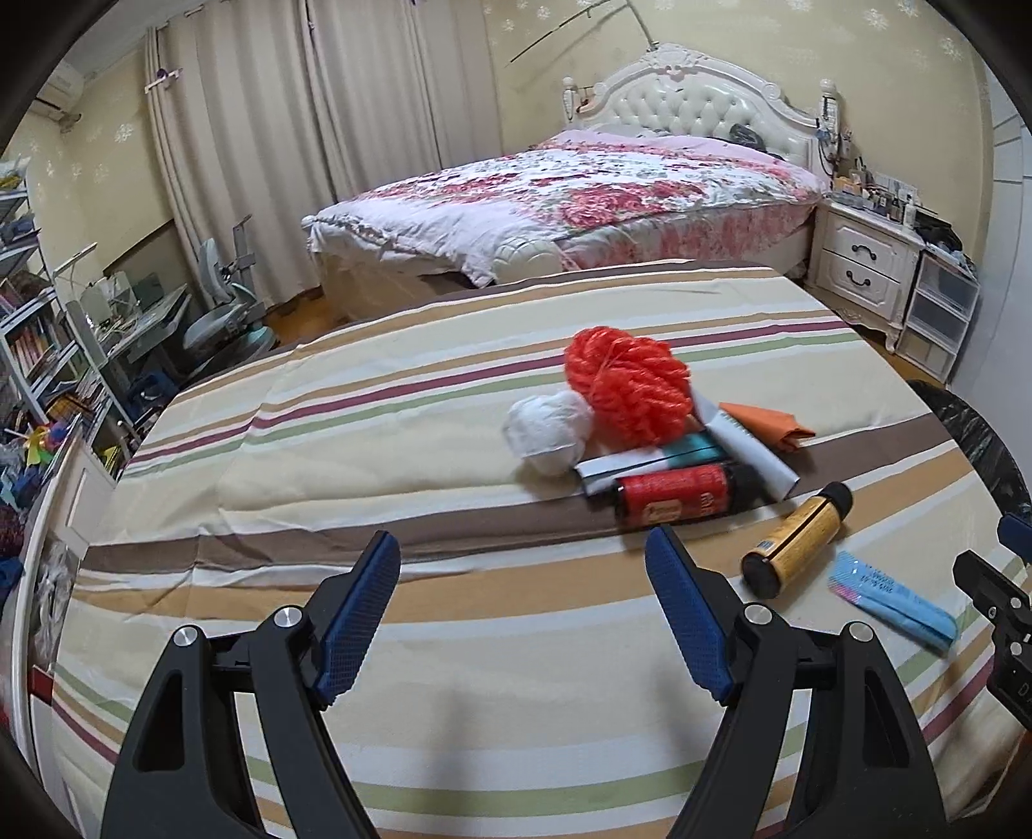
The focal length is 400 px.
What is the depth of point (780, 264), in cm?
115.4
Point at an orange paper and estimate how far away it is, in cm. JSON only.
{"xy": [767, 423], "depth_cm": 18.4}
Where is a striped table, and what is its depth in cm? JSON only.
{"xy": [400, 452], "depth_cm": 23.6}
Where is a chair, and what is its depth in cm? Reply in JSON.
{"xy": [218, 317], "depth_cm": 158.3}
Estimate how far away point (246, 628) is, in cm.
15.5
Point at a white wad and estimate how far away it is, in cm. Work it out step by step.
Pixel: (549, 432)
Edge pixels: (524, 463), (574, 391)
Size in the image = √((574 - 524)² + (463 - 391)²) = 88 px
Real size ≈ 4.4 cm
Depth = focal length · real size / size in the image = 400 · 4.4 / 88 = 20.0 cm
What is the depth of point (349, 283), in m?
1.55
